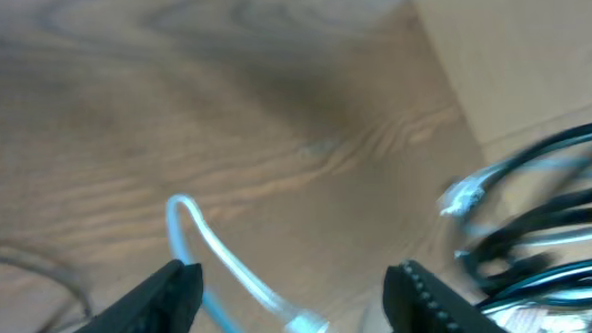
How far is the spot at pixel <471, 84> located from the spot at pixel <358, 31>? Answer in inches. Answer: roughly 13.1 in
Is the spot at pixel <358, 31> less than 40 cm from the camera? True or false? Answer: False
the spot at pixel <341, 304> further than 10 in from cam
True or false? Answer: True
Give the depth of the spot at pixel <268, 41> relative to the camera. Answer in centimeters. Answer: Approximately 53.2 cm.
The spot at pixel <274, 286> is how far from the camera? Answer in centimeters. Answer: About 41.5 cm from the camera.
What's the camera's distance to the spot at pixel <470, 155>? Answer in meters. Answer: It's roughly 0.811 m from the lens.
